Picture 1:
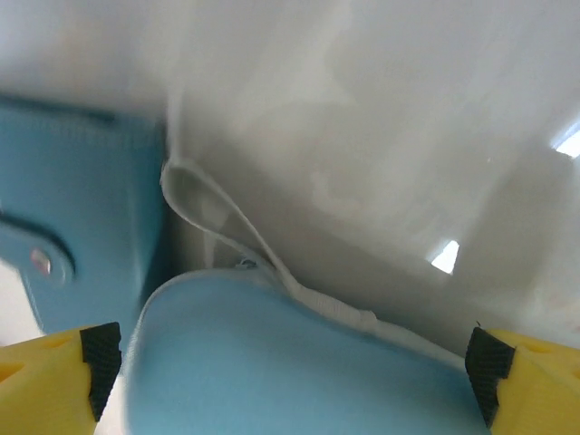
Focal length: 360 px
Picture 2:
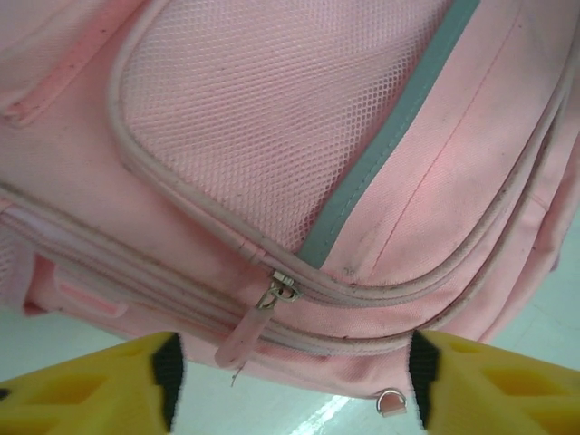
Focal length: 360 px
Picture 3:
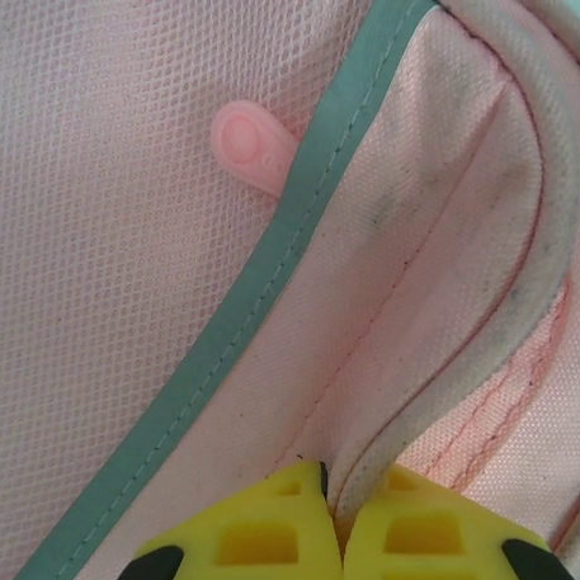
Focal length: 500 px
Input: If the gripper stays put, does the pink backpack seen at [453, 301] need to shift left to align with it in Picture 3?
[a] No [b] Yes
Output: [b]
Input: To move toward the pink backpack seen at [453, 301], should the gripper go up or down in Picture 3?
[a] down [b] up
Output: [b]
